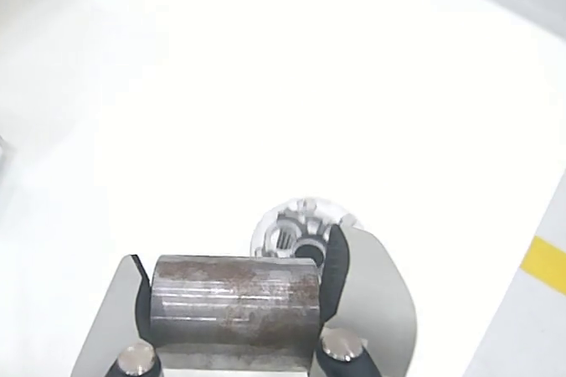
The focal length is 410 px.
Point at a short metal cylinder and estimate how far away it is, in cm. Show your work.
Pixel: (234, 314)
Endpoints: (234, 370), (237, 257)
Span in pixels = sqrt((237 - 234)^2 + (370 - 257)^2) = 113 px
True span ≈ 3.1 cm
Depth = focal length * true span / span in pixels = 410 * 3.1 / 113 = 11.2 cm
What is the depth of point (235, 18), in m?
0.301
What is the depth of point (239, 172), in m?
0.262
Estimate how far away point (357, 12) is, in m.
0.304
